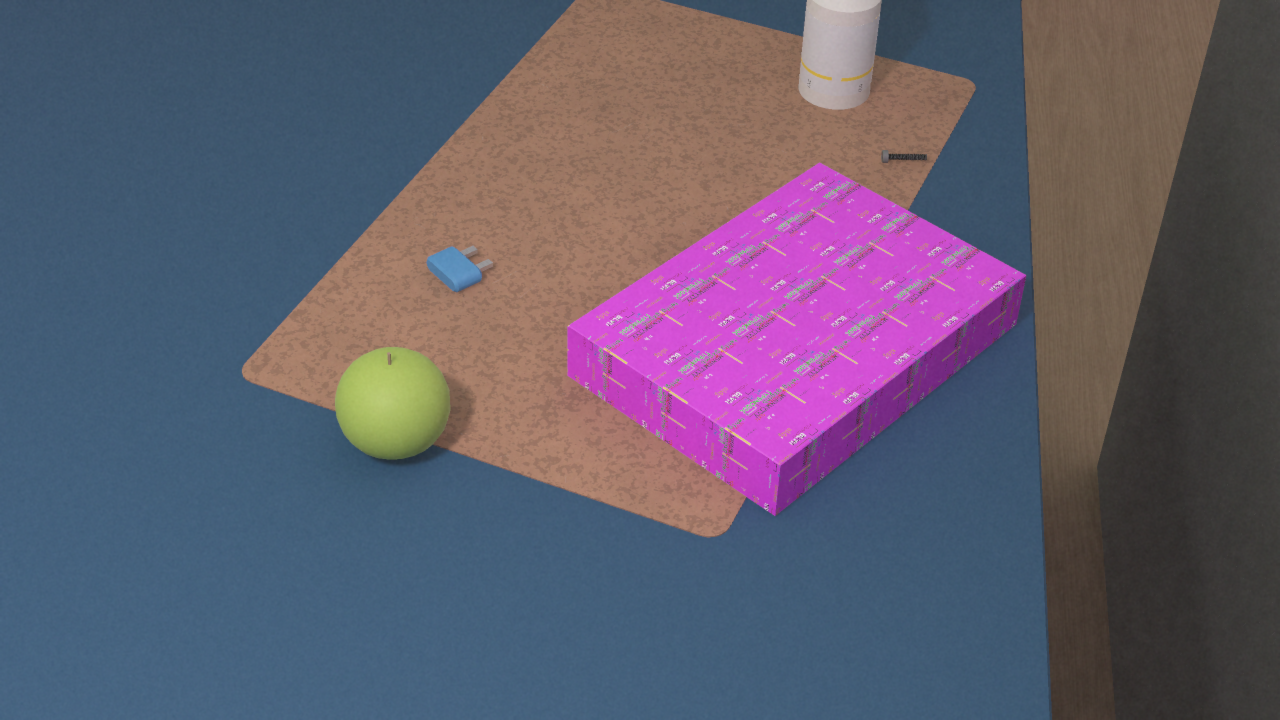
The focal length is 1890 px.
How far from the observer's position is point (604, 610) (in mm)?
1296

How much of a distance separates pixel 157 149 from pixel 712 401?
0.608 meters

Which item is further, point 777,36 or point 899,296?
point 777,36

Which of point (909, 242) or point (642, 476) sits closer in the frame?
point (642, 476)

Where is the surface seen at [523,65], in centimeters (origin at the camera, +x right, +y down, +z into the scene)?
(-11.0, -27.9, 179.4)

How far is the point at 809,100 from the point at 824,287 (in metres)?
0.338

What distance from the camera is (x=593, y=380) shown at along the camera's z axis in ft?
4.746

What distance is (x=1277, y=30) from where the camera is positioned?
1.733 metres

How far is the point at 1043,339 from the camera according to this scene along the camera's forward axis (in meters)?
2.647

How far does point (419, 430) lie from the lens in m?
1.357

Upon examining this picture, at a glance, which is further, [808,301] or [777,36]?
[777,36]

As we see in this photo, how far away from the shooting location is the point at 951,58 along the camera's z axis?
1824 millimetres

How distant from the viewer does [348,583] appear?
1308 mm

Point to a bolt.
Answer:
[901,156]

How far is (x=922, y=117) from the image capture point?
1.747 meters

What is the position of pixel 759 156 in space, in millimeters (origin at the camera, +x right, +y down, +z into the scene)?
(107, -182, 1694)

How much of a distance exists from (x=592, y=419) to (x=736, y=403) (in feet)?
0.402

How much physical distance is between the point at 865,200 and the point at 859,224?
3.3 cm
